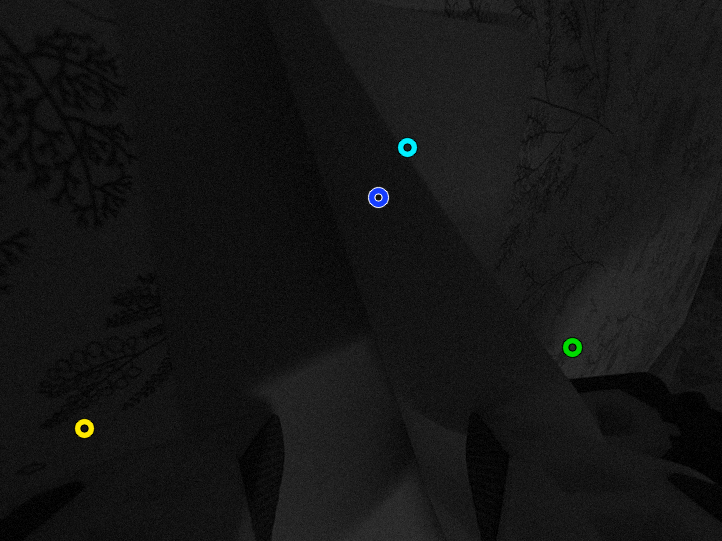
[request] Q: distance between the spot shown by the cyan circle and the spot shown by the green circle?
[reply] Approx. 0.187 metres.
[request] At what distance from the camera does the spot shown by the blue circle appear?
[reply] Approx. 0.077 metres.
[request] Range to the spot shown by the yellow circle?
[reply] Approx. 0.066 metres.
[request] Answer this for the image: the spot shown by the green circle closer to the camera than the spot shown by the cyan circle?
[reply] No.
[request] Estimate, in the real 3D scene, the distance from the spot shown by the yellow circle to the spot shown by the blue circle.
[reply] Approx. 0.059 metres.
